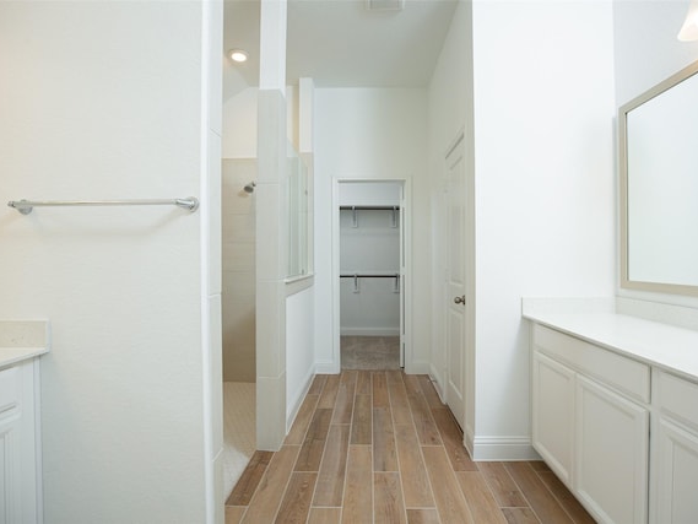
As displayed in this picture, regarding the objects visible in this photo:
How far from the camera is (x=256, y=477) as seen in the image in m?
1.93

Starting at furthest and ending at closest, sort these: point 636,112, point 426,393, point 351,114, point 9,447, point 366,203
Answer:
point 366,203 → point 351,114 → point 426,393 → point 636,112 → point 9,447

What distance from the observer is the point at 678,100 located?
5.01 ft

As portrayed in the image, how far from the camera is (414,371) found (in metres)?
3.67

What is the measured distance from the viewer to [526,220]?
6.55ft

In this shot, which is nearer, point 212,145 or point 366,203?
point 212,145

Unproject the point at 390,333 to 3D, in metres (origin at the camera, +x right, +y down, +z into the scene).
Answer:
(0.68, 1.15, 5.64)

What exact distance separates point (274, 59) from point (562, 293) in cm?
226

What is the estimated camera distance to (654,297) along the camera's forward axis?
168 centimetres

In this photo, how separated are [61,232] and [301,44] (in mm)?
2600

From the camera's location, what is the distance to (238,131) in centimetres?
364

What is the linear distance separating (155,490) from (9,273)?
849 mm

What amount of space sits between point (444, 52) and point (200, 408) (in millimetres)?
3090

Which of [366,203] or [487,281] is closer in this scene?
[487,281]

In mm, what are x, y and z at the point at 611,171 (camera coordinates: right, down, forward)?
(1513, -523, 1951)

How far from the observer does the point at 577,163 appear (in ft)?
6.46

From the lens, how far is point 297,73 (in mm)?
3476

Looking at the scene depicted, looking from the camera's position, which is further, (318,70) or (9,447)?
(318,70)

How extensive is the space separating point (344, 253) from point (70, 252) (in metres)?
4.68

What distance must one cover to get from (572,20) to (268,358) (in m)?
2.71

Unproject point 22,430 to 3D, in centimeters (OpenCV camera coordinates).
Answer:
(-101, 52, 115)

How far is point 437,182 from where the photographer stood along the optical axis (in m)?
3.26

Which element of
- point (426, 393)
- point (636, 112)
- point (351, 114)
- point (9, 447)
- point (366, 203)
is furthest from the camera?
point (366, 203)
